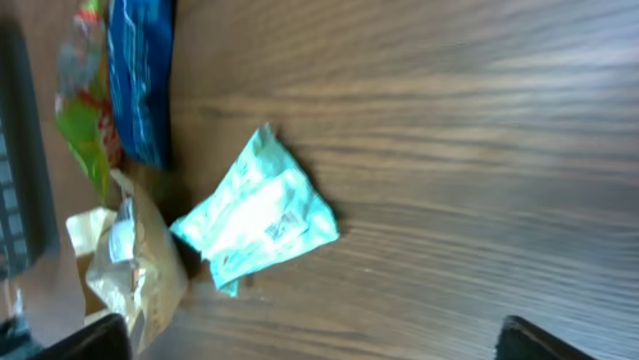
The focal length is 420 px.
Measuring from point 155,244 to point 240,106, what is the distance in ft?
0.460

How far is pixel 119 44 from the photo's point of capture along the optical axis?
314mm

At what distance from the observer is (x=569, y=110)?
179mm

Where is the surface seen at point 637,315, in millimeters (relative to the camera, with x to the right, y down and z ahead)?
(137, 59, 179)

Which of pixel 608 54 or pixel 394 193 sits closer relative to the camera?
pixel 608 54

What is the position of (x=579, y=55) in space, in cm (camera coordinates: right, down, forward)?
(10.7, -5.1, 17.3)

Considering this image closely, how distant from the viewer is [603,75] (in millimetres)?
169

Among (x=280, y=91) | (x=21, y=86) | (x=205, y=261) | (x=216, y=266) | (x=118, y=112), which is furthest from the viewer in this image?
(x=21, y=86)

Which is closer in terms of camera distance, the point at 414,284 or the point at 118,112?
the point at 414,284

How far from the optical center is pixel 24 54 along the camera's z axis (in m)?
0.528

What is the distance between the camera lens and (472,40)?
0.197 meters

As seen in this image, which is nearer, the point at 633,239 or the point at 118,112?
the point at 633,239

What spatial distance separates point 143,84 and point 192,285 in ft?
0.627

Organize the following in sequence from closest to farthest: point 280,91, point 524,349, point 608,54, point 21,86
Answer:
point 524,349, point 608,54, point 280,91, point 21,86

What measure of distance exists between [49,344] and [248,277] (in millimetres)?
652

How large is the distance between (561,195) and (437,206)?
5.9 centimetres

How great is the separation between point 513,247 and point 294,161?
143mm

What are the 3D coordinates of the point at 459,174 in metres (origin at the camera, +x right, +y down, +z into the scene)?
(0.072, -0.003, 0.214)

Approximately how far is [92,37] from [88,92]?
0.156 feet

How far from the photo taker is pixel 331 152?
260mm

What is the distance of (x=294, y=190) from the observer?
26.1cm

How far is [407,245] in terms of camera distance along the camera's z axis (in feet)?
0.794

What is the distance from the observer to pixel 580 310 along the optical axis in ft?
0.631
